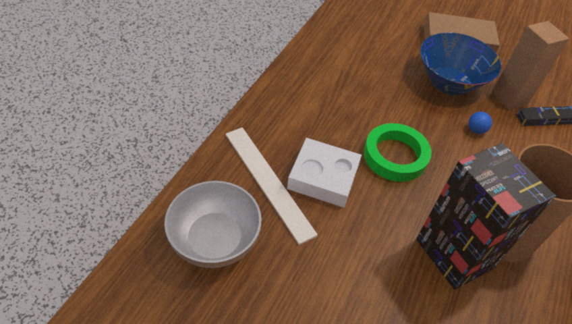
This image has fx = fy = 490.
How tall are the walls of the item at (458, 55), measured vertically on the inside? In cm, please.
5.8
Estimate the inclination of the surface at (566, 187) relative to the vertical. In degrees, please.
0
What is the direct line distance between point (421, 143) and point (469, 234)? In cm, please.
24.5
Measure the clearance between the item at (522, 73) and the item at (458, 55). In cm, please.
0.6
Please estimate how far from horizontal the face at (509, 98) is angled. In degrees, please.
90
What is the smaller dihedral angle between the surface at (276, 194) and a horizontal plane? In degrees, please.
0
